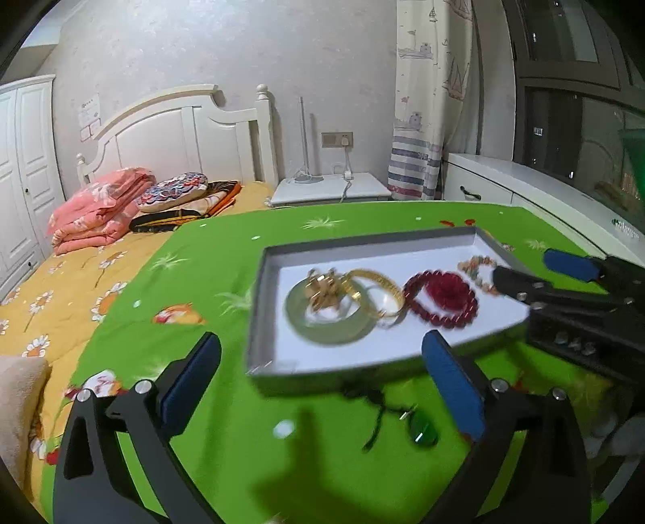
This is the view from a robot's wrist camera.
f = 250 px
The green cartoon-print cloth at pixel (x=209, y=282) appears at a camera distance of 28.5 cm.
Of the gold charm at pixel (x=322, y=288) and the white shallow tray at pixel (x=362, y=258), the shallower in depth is the gold charm.
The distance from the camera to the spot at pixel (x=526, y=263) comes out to 27.1 cm.
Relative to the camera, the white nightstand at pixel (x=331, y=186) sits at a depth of 114.0 cm.
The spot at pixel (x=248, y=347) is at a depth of 16.3 cm.
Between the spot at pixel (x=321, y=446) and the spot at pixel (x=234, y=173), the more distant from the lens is the spot at pixel (x=234, y=173).
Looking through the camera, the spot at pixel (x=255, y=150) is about 124.3 cm away.
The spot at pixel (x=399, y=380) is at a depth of 16.6 cm.
